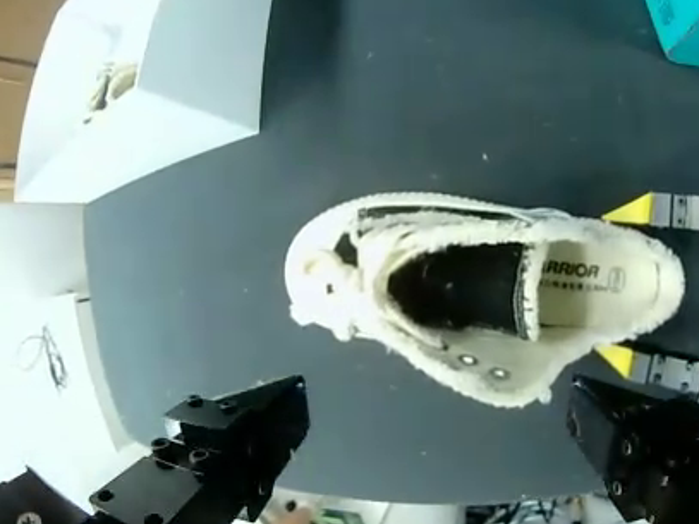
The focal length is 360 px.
Estimate depth: the spot at [337, 203]. A rough figure will do.

approximately 284 mm

Which one's nearer, the spot at [505, 191] or the spot at [373, 487]?

the spot at [505, 191]

Is the spot at [631, 490] further away from the camera than the spot at [148, 146]?

no

Hey, which is nearer the camera, the spot at [280, 102] or the spot at [550, 6]?

the spot at [550, 6]

The spot at [550, 6] and the spot at [337, 203]: distance? A rough figure will do.

approximately 240 mm

Please give distance of the spot at [373, 487] from the spot at [280, 102]. A rough figure will do.

approximately 360 mm

